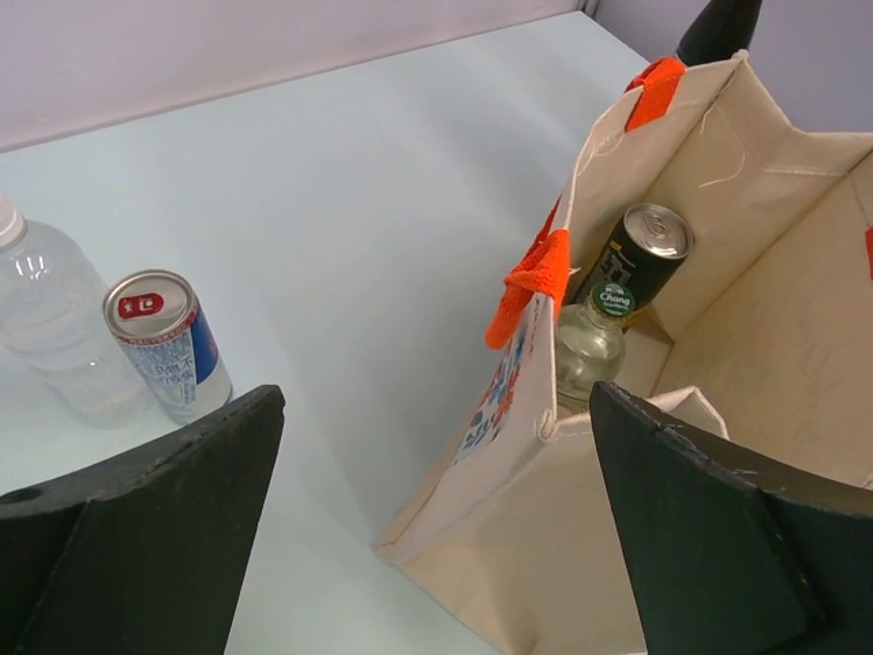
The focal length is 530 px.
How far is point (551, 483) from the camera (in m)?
0.212
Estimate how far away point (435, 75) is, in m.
0.720
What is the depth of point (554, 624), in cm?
33.0
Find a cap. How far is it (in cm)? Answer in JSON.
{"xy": [10, 217], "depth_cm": 26.4}
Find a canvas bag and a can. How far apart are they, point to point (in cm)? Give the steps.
Canvas bag: at (761, 321), depth ~ 37.2 cm
Can: at (153, 313), depth ~ 31.7 cm
Offset in the image plane ~ 39.8 cm
Depth offset = 37.2 - 31.7 = 5.5 cm
Total distance = sqrt(offset in the image plane**2 + depth offset**2) = sqrt(39.8**2 + 5.5**2) = 40.2 cm
